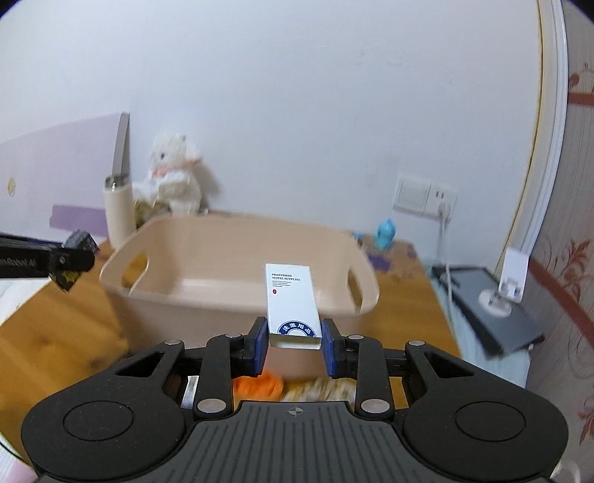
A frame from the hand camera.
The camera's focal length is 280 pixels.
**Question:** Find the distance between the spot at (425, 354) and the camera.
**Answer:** Around 8.3 centimeters

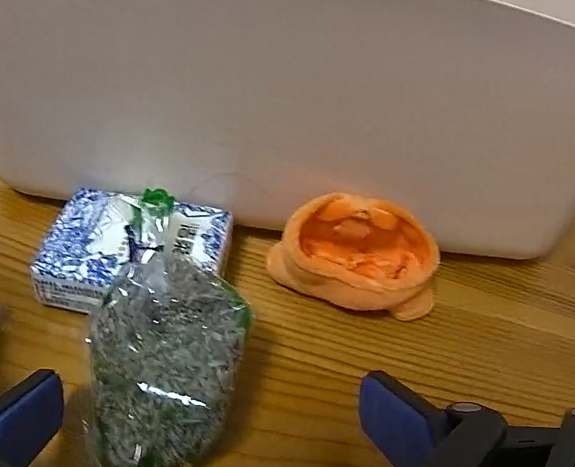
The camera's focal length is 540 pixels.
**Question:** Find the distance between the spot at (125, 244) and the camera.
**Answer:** Around 18.5 centimeters

